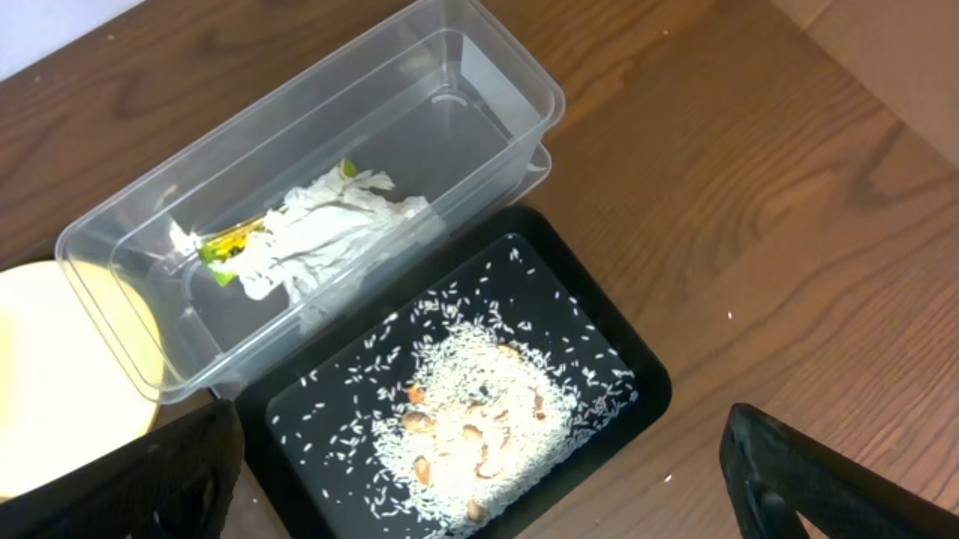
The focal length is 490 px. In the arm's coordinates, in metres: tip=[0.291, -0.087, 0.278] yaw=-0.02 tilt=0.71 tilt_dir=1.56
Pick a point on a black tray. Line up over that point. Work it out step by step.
Black tray: at (294, 479)
Going straight down, the gripper lands at: (476, 418)
Error right in the image ≈ -0.135 m
Error up in the image ≈ -0.046 m
Image right, in the arm's axes = (cos(yaw), sin(yaw)) = (cos(-0.02), sin(-0.02)) = (1.000, -0.020)
Image up, in the arm's axes = (-sin(yaw), cos(yaw)) = (0.020, 1.000)
Move = error right · image right + error up · image up = -0.135 · (1.000, -0.020) + (-0.046) · (0.020, 1.000) = (-0.136, -0.043) m
New position = tip + move = (0.291, -0.087) + (-0.136, -0.043) = (0.155, -0.130) m
Distance to move = √((-0.136)² + (-0.043)²) = 0.143 m
Lined up already (within 0.02 m)? 0.143 ≥ 0.02, so no
